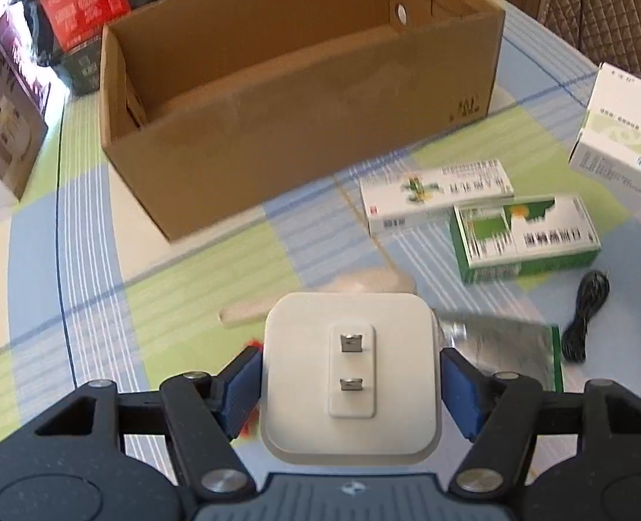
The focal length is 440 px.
- sensor-to-point at 139,289 distance (mm): 362
- farthest of the point at 204,312 and the point at 359,353: point at 204,312
- depth margin the point at 327,15 over the point at 614,146 (mm): 290
